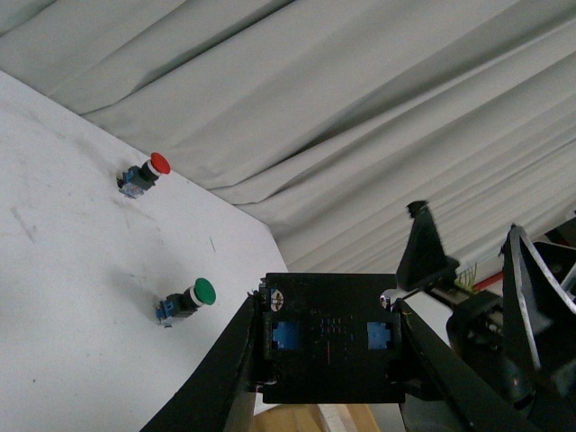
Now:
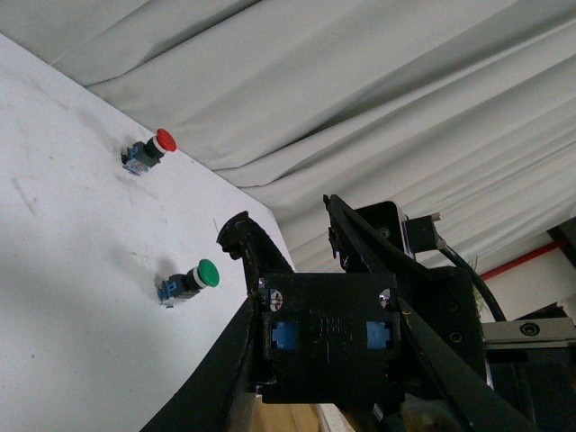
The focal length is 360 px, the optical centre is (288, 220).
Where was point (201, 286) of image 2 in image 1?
[198, 305]
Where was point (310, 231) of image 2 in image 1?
[308, 245]
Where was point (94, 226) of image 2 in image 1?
[92, 250]
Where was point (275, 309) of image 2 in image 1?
moved
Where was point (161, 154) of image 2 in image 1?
[156, 177]
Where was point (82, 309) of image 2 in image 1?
[81, 332]
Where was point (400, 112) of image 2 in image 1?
[389, 126]
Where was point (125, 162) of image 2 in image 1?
[121, 186]
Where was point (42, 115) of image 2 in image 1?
[40, 145]
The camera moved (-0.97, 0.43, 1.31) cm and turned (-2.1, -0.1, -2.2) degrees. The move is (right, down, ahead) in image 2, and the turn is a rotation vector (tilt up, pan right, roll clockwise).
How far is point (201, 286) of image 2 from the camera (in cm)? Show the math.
In image 1: (198, 305)
Lens distortion: small
Without the rotation = (198, 305) rotated by (2.1, 0.1, 2.2) degrees = (196, 288)
Shift in x = 196 − 201 = -5 px, too small to triangulate
Depth by eye ≈ 44.7 cm
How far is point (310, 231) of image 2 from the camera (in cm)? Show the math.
In image 1: (308, 245)
Lens distortion: small
Without the rotation = (308, 245) rotated by (2.1, 0.1, 2.2) degrees = (308, 233)
Shift in x = 308 − 310 = -2 px, too small to triangulate
Depth by eye ≈ 112.0 cm
